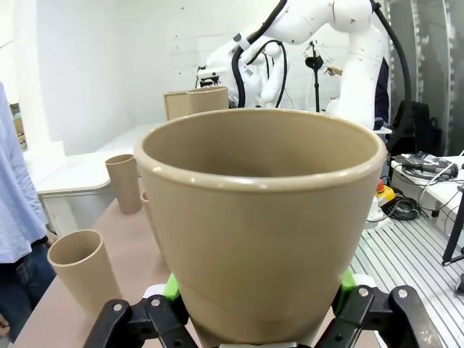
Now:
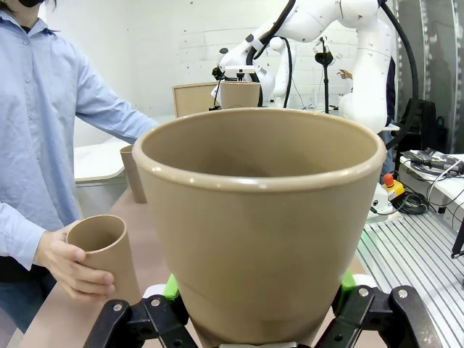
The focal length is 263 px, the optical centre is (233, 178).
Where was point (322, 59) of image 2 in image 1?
[312, 63]
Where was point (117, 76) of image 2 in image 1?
[108, 83]
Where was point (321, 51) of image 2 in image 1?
[311, 55]
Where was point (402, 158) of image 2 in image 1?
[393, 162]
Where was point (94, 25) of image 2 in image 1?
[85, 32]
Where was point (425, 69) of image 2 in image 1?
[418, 71]
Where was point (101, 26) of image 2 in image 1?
[92, 33]
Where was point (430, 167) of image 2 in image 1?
[421, 171]
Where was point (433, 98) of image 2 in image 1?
[426, 99]
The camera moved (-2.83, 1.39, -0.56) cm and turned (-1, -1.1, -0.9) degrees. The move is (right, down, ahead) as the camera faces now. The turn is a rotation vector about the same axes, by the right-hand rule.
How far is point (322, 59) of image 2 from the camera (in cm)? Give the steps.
Same point in image 1: (312, 63)
Lens distortion: too large to triangulate
Depth by eye: about 184.6 cm
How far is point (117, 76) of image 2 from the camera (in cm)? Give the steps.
Same point in image 1: (108, 83)
Lens distortion: too large to triangulate
Depth by eye: about 254.0 cm
